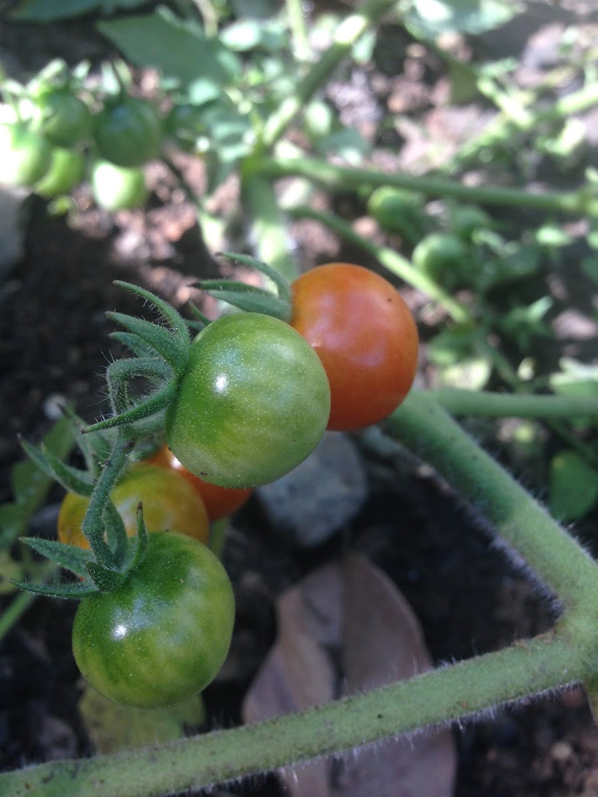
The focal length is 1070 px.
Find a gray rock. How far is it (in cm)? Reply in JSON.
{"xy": [318, 493], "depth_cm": 25.6}
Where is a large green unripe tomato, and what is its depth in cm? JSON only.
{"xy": [157, 625], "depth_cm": 15.2}
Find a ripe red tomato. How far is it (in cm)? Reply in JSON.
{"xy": [357, 339], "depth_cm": 16.9}
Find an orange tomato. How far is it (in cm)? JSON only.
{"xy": [154, 499], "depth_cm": 16.8}
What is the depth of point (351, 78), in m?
0.344
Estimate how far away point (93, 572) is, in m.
0.152
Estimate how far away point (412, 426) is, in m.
0.202
